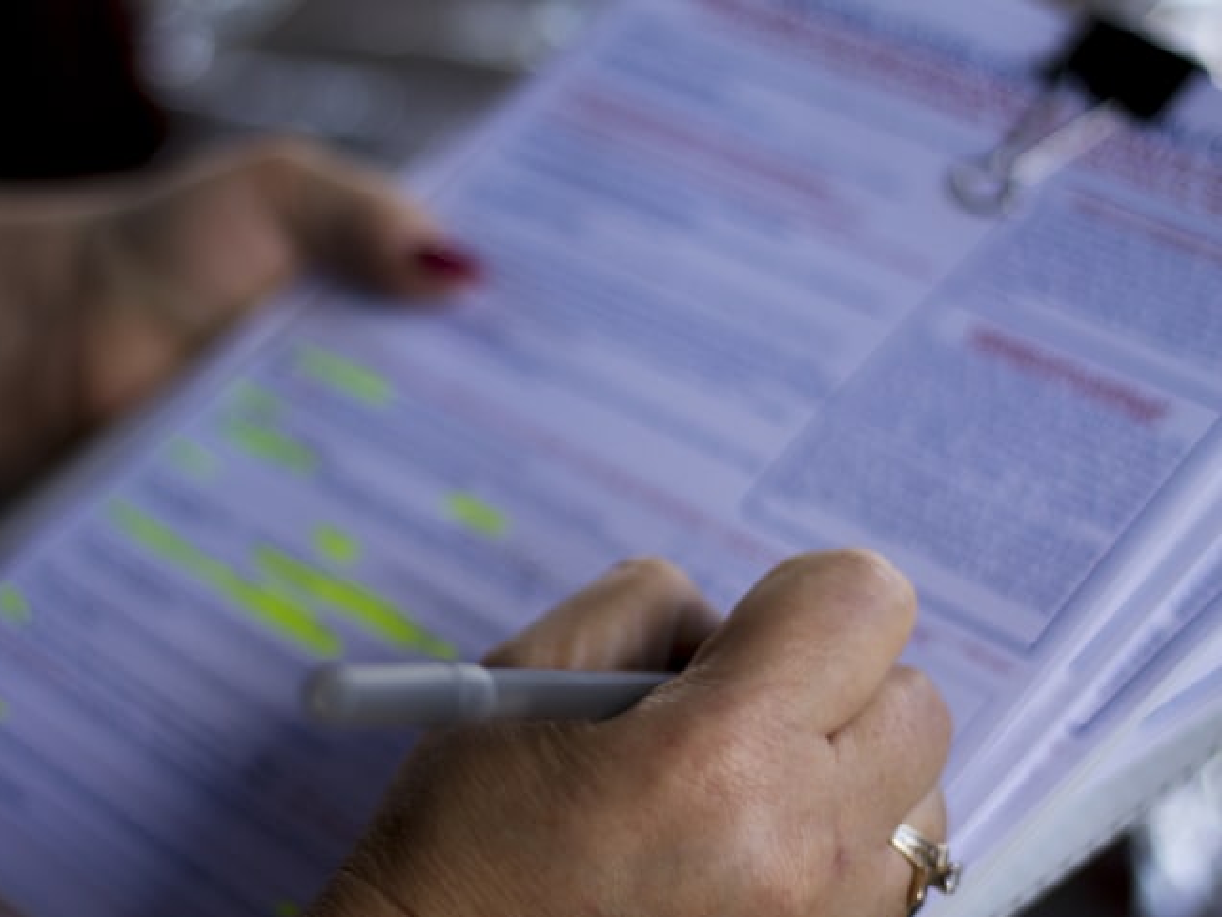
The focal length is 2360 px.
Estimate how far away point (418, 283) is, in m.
0.562
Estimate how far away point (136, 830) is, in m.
0.484
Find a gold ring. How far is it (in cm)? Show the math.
Position in the image: (925, 866)
Opposite edges: (902, 822), (940, 891)
Span in the image = sqrt((940 - 902)^2 + (891 - 822)^2) = 79 px
Actual span: about 1.4 cm
Depth = focal length * actual span / span in the image = 2360 * 1.4 / 79 = 41.8 cm
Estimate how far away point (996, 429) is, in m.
0.485
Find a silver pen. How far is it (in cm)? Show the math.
Position in the image: (468, 692)
Opposite edges: (304, 696), (670, 677)
Span in the image = sqrt((670 - 304)^2 + (696 - 677)^2) = 366 px
Actual span: about 6.2 cm
Depth = focal length * actual span / span in the image = 2360 * 6.2 / 366 = 40.0 cm
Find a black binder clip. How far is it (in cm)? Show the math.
Position in the image: (1074, 113)
Opposite edges: (959, 203), (1158, 44)
Span in the image = sqrt((1158 - 959)^2 + (203 - 44)^2) = 255 px
Actual span: about 5.7 cm
Depth = focal length * actual span / span in the image = 2360 * 5.7 / 255 = 52.8 cm
